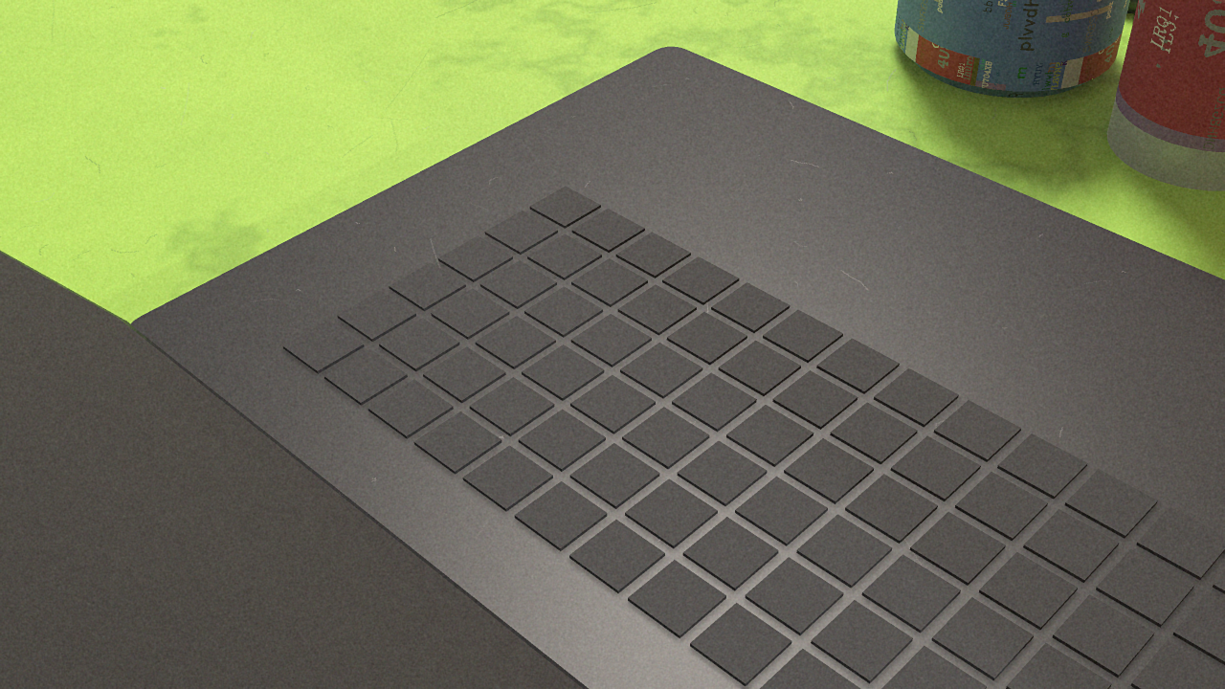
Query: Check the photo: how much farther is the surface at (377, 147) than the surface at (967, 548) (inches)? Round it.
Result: 7 inches
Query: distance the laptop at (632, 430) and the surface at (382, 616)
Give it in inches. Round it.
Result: 6 inches
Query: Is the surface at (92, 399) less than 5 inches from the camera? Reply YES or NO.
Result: NO
